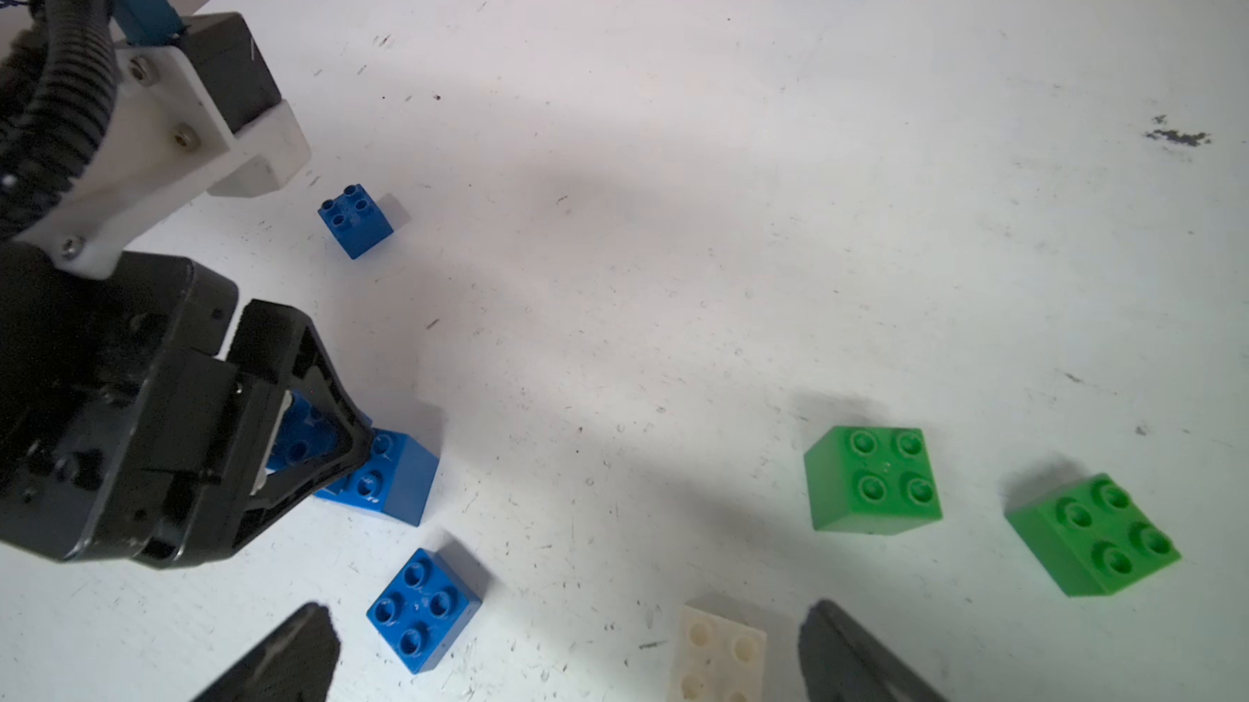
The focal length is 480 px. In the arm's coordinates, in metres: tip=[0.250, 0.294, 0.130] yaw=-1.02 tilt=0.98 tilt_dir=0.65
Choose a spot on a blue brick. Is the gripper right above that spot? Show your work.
Blue brick: at (423, 612)
Spot straight below the gripper: (611, 635)
Error right in the picture ≈ -0.074 m
Error up in the picture ≈ 0.007 m
Picture right, in the arm's axes = (cos(yaw), sin(yaw)) = (cos(-1.02), sin(-1.02)) = (0.523, -0.852)
Picture up, in the arm's axes = (-sin(yaw), cos(yaw)) = (0.852, 0.523)
Move = error right * picture right + error up * picture up = -0.074 * (0.523, -0.852) + 0.007 * (0.852, 0.523) = (-0.033, 0.067) m
Target = tip + move = (0.250, 0.294) + (-0.033, 0.067) = (0.217, 0.361) m
Distance to move = sqrt((-0.033)^2 + 0.067^2) = 0.075 m
Lined up (within 0.02 m)? 0.075 >= 0.02, so no
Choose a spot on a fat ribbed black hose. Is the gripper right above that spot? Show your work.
Fat ribbed black hose: at (8, 150)
Spot straight below the gripper: (611, 635)
Error right in the picture ≈ -0.094 m
Error up in the picture ≈ 0.068 m
Picture right, in the arm's axes = (cos(yaw), sin(yaw)) = (cos(-1.02), sin(-1.02)) = (0.523, -0.852)
Picture up, in the arm's axes = (-sin(yaw), cos(yaw)) = (0.852, 0.523)
Move = error right * picture right + error up * picture up = -0.094 * (0.523, -0.852) + 0.068 * (0.852, 0.523) = (0.009, 0.116) m
Target = tip + move = (0.250, 0.294) + (0.009, 0.116) = (0.259, 0.410) m
Distance to move = sqrt(0.009^2 + 0.116^2) = 0.116 m
Lined up (within 0.02 m)? 0.116 >= 0.02, so no
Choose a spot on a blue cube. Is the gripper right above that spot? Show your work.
Blue cube: at (385, 488)
Spot straight below the gripper: (611, 635)
Error right in the picture ≈ -0.090 m
Error up in the picture ≈ 0.048 m
Picture right, in the arm's axes = (cos(yaw), sin(yaw)) = (cos(-1.02), sin(-1.02)) = (0.523, -0.852)
Picture up, in the arm's axes = (-sin(yaw), cos(yaw)) = (0.852, 0.523)
Move = error right * picture right + error up * picture up = -0.090 * (0.523, -0.852) + 0.048 * (0.852, 0.523) = (-0.006, 0.102) m
Target = tip + move = (0.250, 0.294) + (-0.006, 0.102) = (0.244, 0.396) m
Distance to move = sqrt((-0.006)^2 + 0.102^2) = 0.102 m
Lined up (within 0.02 m)? 0.102 >= 0.02, so no
